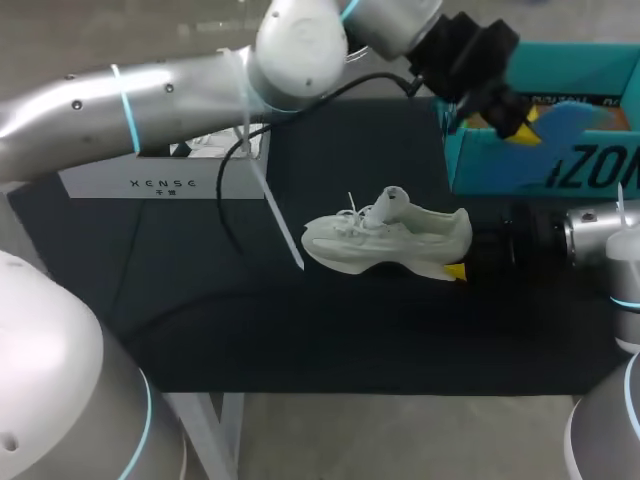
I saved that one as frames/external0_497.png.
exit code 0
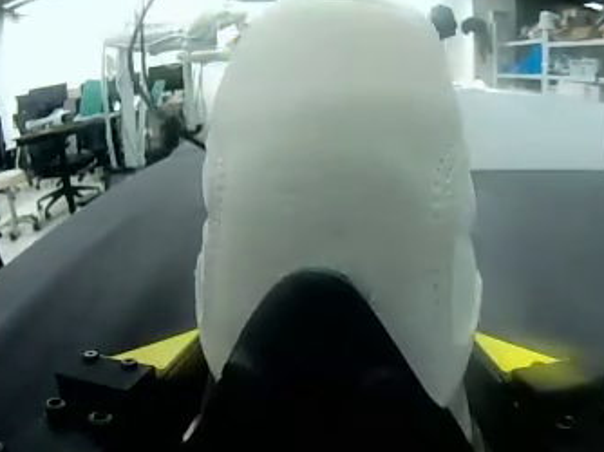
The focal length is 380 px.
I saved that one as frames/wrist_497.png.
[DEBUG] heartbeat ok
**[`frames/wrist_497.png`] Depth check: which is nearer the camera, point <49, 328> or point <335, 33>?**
That's point <335, 33>.

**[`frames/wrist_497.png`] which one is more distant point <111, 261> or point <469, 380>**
Point <111, 261>, by depth.

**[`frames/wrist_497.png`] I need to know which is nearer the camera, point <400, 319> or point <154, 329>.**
That would be point <400, 319>.

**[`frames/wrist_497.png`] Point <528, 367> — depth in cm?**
7.5 centimeters.

